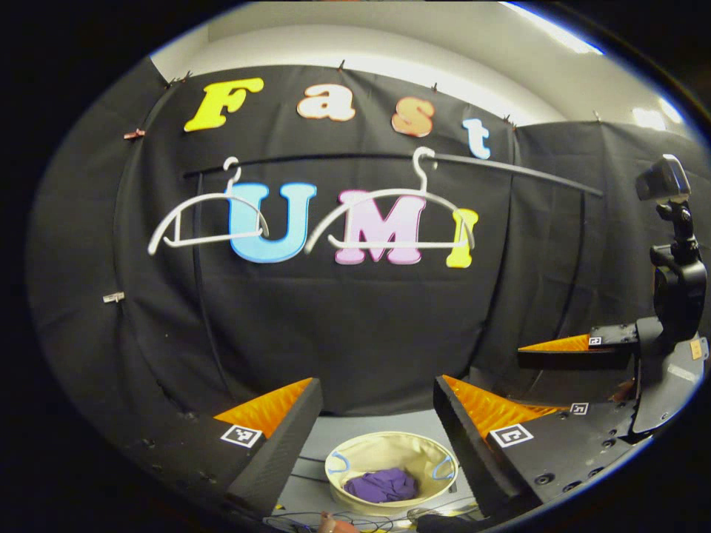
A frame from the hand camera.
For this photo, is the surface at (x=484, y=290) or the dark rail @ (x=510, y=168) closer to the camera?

dark rail @ (x=510, y=168)

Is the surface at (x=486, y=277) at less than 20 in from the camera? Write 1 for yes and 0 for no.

0

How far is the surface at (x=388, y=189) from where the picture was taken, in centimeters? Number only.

85.9

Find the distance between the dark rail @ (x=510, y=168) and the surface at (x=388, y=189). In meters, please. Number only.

0.587

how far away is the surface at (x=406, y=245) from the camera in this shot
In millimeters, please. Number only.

858

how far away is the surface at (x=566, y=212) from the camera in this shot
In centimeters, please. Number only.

72.2

